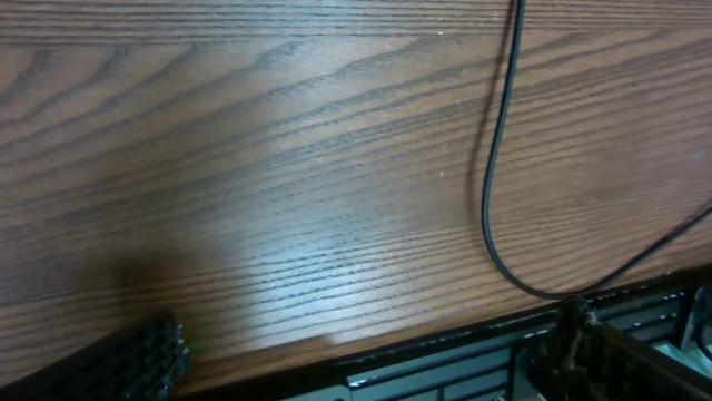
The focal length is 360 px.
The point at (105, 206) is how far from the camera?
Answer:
18.4 centimeters
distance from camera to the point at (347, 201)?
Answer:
21.9 centimeters
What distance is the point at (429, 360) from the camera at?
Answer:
25.5 centimeters
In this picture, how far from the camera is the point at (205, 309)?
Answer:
21.6 centimeters
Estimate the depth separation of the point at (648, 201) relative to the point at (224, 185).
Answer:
9.3 centimeters
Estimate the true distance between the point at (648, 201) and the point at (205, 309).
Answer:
34.1 centimeters
